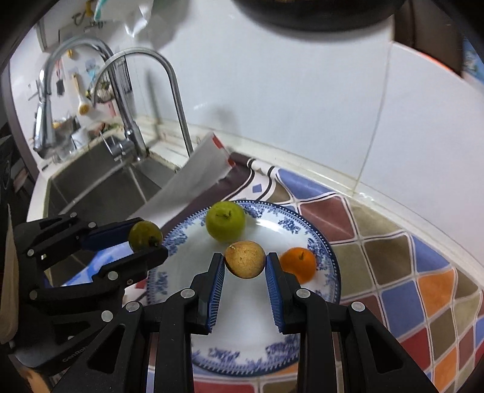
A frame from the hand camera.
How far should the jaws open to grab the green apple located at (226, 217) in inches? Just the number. 1.8
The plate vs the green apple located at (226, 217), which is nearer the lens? plate
